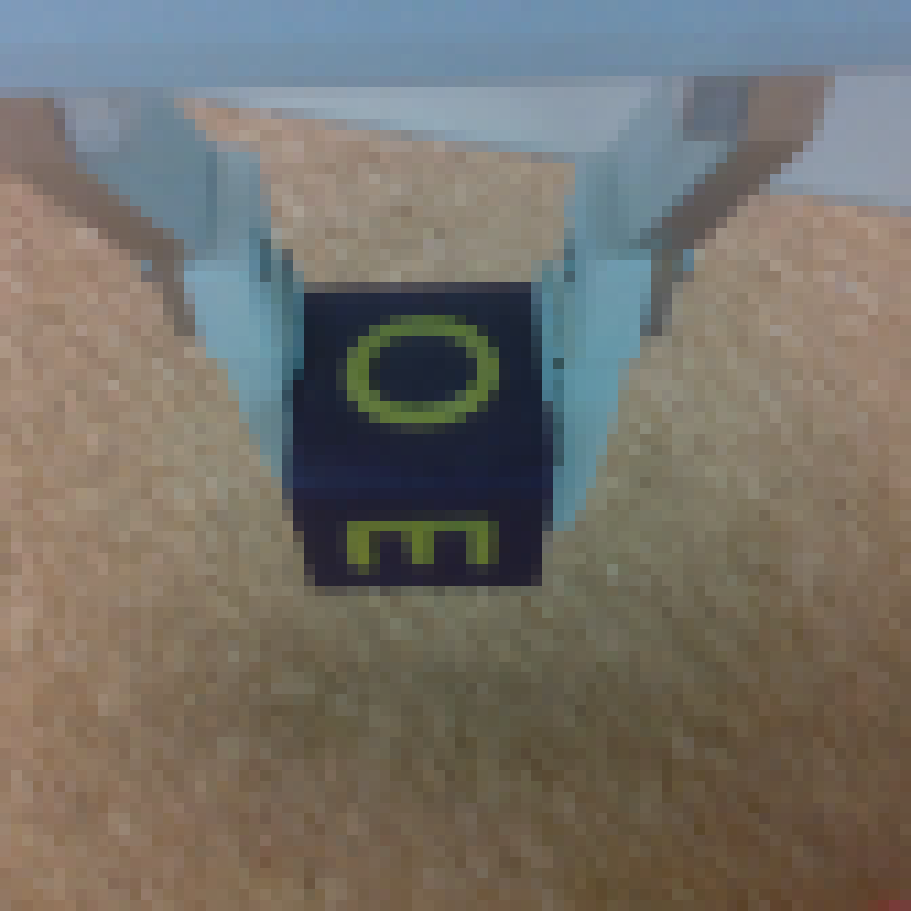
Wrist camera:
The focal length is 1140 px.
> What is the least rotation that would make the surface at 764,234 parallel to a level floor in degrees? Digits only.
0
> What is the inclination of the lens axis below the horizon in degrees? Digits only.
56
